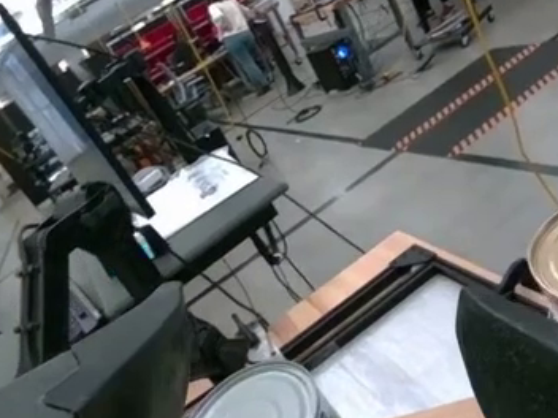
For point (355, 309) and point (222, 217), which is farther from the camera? point (222, 217)
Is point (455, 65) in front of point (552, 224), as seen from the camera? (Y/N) N
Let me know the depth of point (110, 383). 2.8 inches
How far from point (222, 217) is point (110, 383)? 41.2 inches
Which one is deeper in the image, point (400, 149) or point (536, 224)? point (400, 149)
